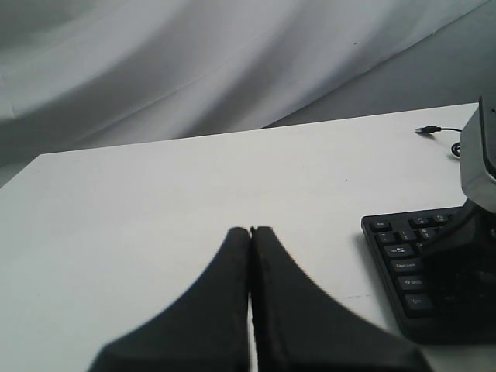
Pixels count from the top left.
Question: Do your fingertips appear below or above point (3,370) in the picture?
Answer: above

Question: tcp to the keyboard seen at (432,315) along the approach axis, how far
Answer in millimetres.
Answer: 127

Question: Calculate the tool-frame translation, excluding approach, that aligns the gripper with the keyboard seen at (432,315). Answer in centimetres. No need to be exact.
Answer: 14 right / 13 down

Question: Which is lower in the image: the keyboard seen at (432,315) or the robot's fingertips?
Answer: the keyboard seen at (432,315)

